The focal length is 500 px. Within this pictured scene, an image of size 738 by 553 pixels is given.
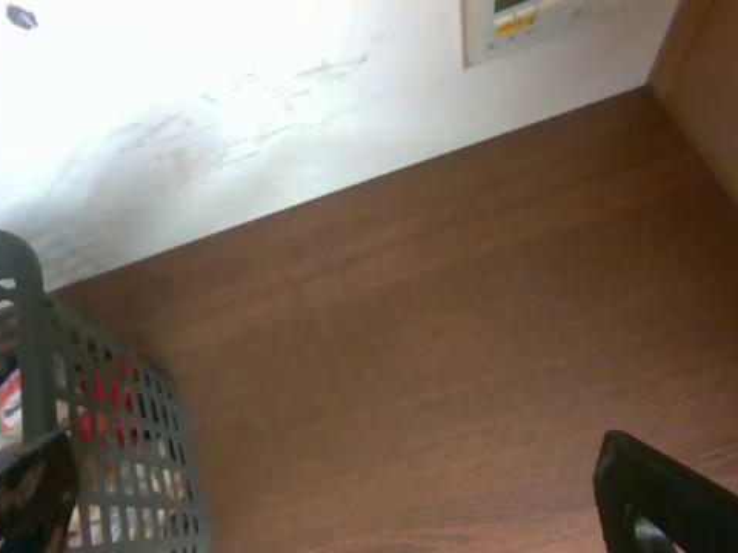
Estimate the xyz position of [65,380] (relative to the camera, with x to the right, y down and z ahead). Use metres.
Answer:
(-0.210, 0.072, 0.332)

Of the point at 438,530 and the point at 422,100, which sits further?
the point at 422,100

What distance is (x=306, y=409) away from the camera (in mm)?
536

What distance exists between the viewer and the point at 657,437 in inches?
18.42

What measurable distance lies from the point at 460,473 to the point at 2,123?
0.532 meters

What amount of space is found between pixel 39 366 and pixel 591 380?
0.468 metres

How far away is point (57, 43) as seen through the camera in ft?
1.244

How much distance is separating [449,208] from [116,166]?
37.6 centimetres

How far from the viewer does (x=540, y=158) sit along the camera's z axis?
2.005 ft

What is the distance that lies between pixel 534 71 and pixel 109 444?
0.550 m

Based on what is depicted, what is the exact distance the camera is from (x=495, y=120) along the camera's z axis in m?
0.610

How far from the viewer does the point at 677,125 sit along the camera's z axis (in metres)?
0.596

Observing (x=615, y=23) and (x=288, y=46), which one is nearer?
(x=288, y=46)

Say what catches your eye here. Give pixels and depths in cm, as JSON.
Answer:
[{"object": "white wall", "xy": [163, 92], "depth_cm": 44.5}]

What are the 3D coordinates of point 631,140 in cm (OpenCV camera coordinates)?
(30.7, -16.0, 59.9)

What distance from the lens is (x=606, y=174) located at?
0.586m

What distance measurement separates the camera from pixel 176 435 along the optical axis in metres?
0.502

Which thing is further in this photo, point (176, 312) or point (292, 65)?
point (176, 312)
